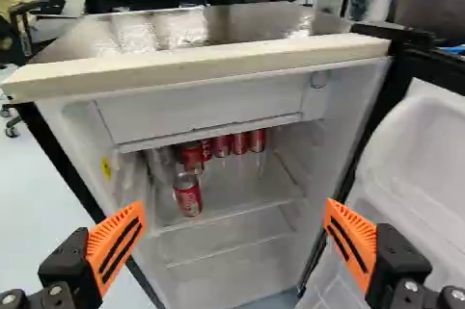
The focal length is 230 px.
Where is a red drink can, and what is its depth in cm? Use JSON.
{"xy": [188, 194], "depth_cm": 50.9}
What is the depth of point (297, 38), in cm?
28.9
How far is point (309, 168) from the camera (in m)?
0.546
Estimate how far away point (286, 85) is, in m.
0.383
